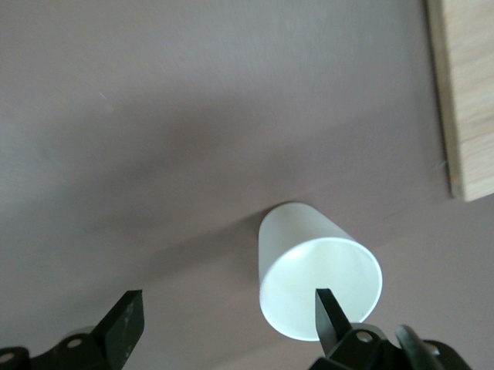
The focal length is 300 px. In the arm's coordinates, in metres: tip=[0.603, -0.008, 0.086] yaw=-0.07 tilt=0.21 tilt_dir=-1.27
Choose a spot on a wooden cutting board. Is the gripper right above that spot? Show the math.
Wooden cutting board: at (460, 23)
Going straight down, the gripper lands at: (226, 223)
Error right in the image: about 0.172 m
Error up in the image: about 0.152 m
Image right, in the arm's axes = (cos(yaw), sin(yaw)) = (cos(-0.07), sin(-0.07)) = (0.998, -0.070)
Image up, in the arm's axes = (-sin(yaw), cos(yaw)) = (0.070, 0.998)
Move = error right * image right + error up * image up = 0.172 * (0.998, -0.070) + 0.152 * (0.070, 0.998) = (0.182, 0.140) m
Target = tip + move = (0.603, -0.008) + (0.182, 0.140) = (0.785, 0.132) m
Length of the move = sqrt(0.182^2 + 0.140^2) = 0.230 m
Lined up (within 0.02 m)? 0.230 >= 0.02, so no
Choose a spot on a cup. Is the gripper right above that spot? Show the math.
Cup: at (307, 254)
Going straight down, the gripper lands at: (226, 223)
Error right in the image: about 0.068 m
Error up in the image: about -0.027 m
Image right, in the arm's axes = (cos(yaw), sin(yaw)) = (cos(-0.07), sin(-0.07)) = (0.998, -0.070)
Image up, in the arm's axes = (-sin(yaw), cos(yaw)) = (0.070, 0.998)
Move = error right * image right + error up * image up = 0.068 * (0.998, -0.070) + (-0.027) * (0.070, 0.998) = (0.066, -0.032) m
Target = tip + move = (0.603, -0.008) + (0.066, -0.032) = (0.669, -0.040) m
Length of the move = sqrt(0.066^2 + (-0.032)^2) = 0.073 m
Lined up (within 0.02 m)? 0.073 >= 0.02, so no
